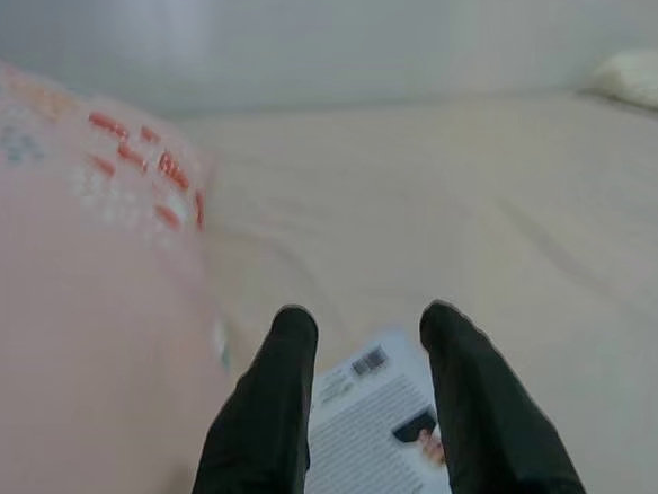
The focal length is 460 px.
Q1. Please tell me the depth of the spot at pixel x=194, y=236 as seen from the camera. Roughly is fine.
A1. 339 mm

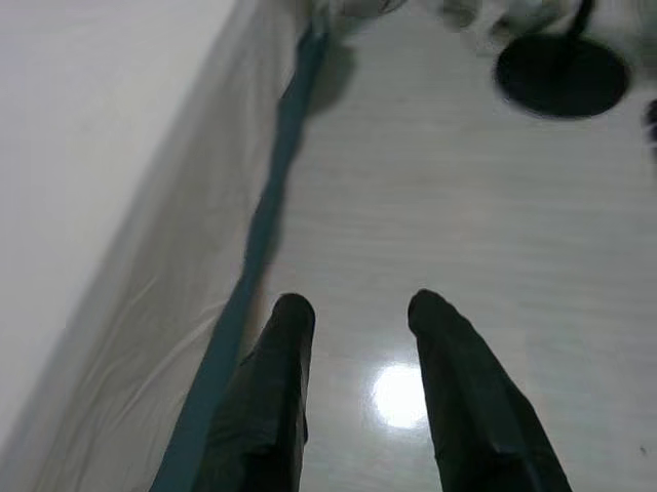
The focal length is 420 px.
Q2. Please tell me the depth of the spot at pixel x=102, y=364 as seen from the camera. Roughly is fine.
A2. 482 mm

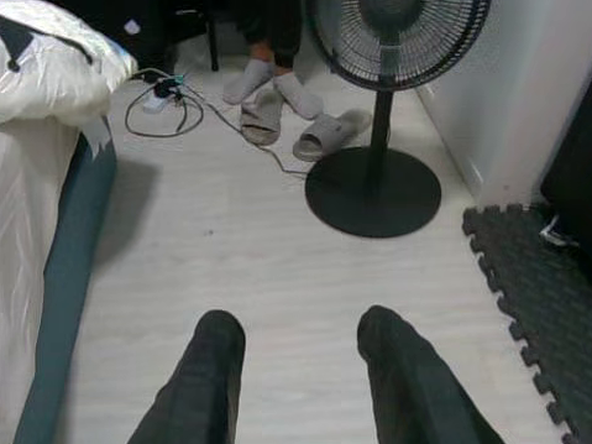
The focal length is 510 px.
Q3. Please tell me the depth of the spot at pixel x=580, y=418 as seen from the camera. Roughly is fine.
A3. 836 mm

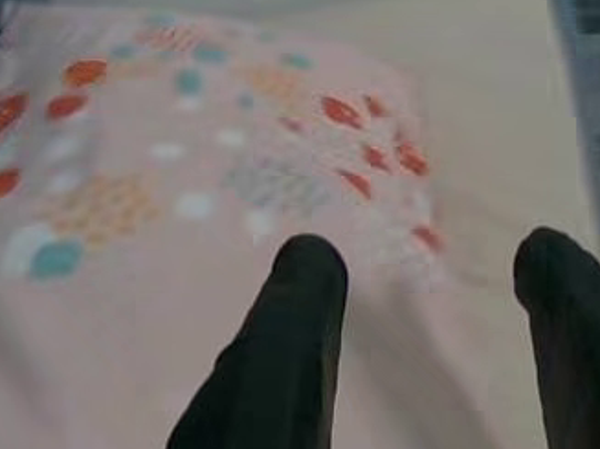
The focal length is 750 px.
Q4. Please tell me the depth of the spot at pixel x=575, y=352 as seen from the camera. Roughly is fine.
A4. 80 mm

